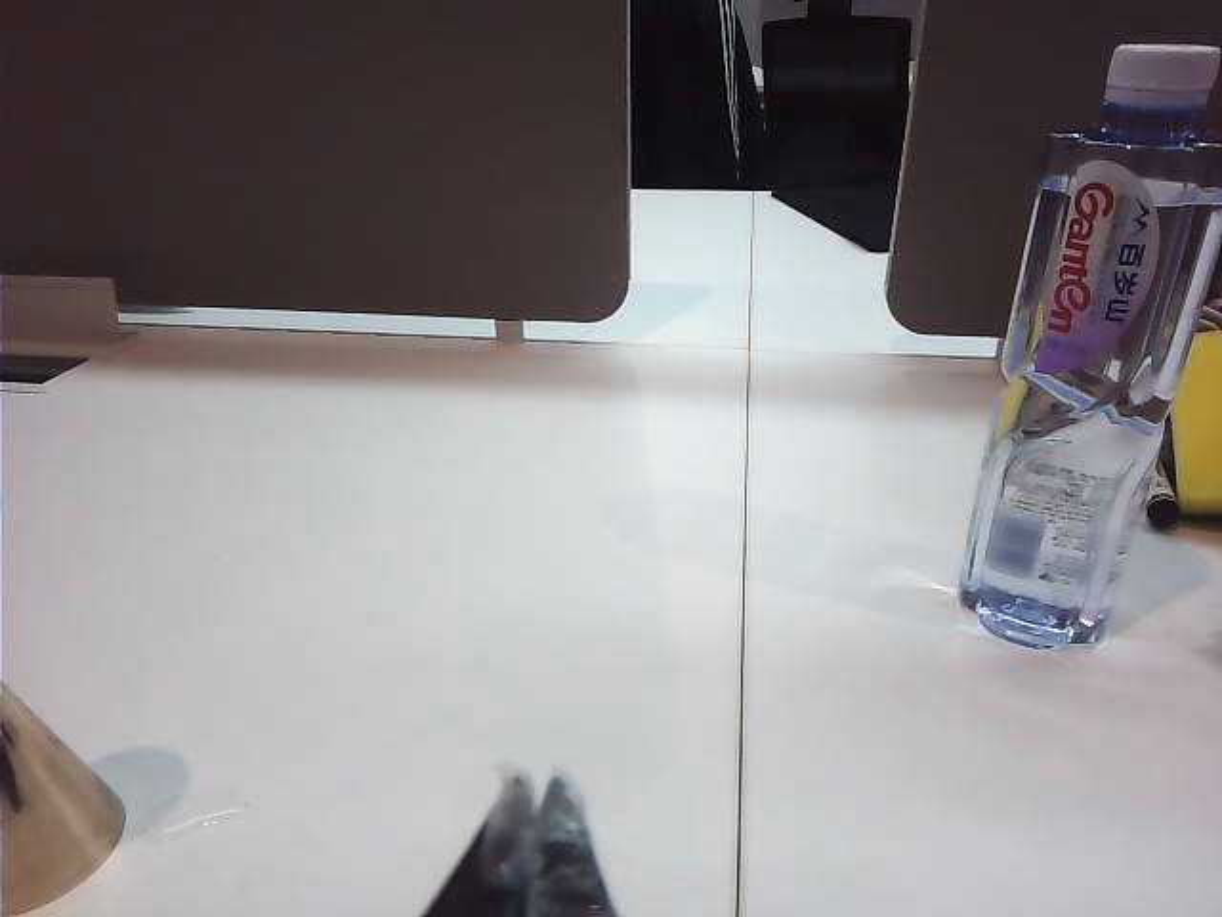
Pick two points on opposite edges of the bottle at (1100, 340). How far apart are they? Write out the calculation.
Actual span ≈ 23.3 cm
Edges: (1033, 646), (1166, 46)
Span in pixels = √((1166 - 1033)² + (646 - 46)²) = 615 px
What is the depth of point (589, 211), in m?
0.647
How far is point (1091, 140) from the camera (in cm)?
29.2
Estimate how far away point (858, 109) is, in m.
2.564
